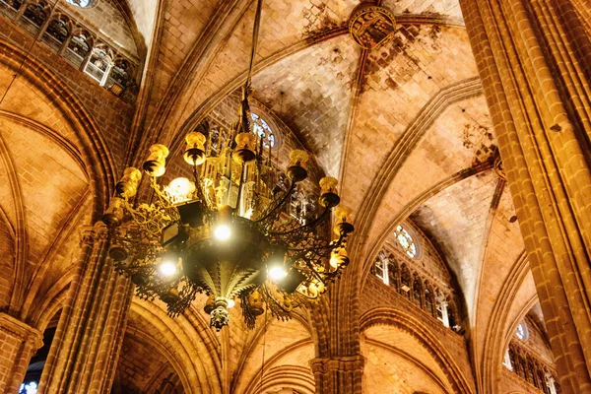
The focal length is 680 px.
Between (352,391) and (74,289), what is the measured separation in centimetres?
552

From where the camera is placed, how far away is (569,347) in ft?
15.4

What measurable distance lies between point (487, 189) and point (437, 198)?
1.33 meters

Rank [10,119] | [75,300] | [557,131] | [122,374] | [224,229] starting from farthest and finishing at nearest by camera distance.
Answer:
[122,374]
[10,119]
[75,300]
[224,229]
[557,131]

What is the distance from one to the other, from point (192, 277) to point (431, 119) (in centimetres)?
950

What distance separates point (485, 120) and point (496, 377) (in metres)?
6.63

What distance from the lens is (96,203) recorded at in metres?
10.9

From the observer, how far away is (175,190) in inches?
328

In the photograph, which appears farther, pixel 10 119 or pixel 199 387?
pixel 199 387

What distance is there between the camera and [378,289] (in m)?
16.3

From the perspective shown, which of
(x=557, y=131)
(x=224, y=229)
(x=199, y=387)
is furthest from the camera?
(x=199, y=387)

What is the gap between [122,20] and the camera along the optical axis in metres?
13.9

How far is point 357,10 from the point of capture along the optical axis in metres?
14.5

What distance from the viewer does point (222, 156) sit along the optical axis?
8.98 metres

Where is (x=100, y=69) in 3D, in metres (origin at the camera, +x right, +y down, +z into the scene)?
(-3.58, -2.35, 12.62)

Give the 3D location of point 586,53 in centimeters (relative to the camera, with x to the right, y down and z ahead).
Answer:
(261, -128, 613)

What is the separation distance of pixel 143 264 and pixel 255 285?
4.43 feet

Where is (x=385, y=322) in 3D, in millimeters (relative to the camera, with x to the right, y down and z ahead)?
(2127, 2963, 16156)

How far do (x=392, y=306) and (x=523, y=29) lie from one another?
10.7 metres

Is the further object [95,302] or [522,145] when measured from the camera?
[95,302]

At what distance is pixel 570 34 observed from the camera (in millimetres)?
6434

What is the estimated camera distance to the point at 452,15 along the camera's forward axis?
14.0 meters

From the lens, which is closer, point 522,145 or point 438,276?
point 522,145
